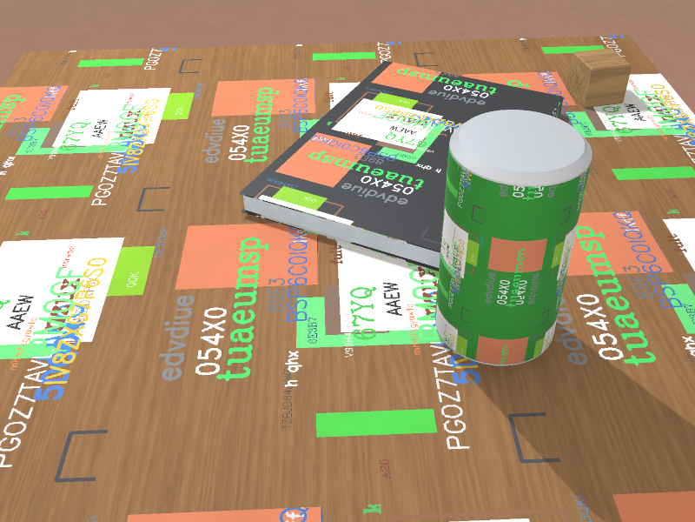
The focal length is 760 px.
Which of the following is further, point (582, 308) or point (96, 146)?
point (96, 146)

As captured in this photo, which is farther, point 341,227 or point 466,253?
point 341,227

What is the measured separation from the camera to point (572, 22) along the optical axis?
2335mm

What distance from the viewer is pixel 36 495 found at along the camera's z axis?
351 millimetres

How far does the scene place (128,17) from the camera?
2.407 metres

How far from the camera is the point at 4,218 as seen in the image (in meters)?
0.523

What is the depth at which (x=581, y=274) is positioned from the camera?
1.540 feet

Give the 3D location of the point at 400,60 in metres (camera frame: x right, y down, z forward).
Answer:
(0.049, -0.187, 0.714)

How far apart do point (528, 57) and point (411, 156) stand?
23.6 centimetres

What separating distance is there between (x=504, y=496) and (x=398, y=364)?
94mm

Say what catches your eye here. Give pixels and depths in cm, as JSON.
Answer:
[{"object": "book", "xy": [382, 161], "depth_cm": 54.5}, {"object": "can", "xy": [508, 233], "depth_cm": 35.1}, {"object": "block", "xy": [598, 77], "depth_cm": 62.0}]

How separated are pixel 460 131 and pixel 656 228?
211mm

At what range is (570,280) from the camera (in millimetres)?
465

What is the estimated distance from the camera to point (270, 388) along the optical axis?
0.400 metres

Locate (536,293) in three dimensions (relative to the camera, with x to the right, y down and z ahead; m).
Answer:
(0.093, 0.016, 0.376)

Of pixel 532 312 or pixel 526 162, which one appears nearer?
pixel 526 162

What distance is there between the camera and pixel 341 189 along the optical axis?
0.518m

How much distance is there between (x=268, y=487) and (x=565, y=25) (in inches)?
88.04
